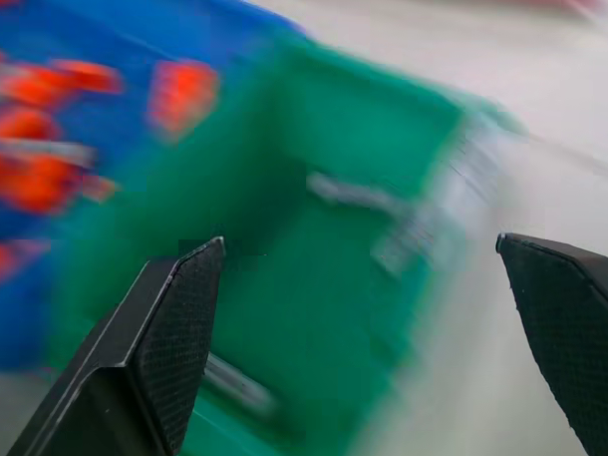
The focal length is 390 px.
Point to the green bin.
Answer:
[326, 282]

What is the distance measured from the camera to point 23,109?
0.254 metres

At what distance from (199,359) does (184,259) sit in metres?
0.021

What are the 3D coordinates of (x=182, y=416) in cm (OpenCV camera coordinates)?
(-2.2, 3.4, 7.0)

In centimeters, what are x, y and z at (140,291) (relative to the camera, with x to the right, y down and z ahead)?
(-2.9, 1.1, 6.8)

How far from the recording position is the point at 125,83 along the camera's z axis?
0.279 metres

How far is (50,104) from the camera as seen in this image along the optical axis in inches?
10.28

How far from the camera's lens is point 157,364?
2.46 inches

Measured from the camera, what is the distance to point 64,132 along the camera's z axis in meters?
0.250

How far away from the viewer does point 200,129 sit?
168 mm

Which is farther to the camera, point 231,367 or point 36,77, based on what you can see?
point 36,77

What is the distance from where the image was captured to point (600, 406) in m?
0.066

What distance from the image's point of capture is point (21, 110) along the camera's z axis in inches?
9.94

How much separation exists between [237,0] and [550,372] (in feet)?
0.792

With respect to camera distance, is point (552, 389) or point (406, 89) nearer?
point (552, 389)

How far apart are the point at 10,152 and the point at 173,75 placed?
11.1 centimetres

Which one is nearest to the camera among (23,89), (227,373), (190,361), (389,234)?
(190,361)

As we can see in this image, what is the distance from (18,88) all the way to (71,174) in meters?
0.092
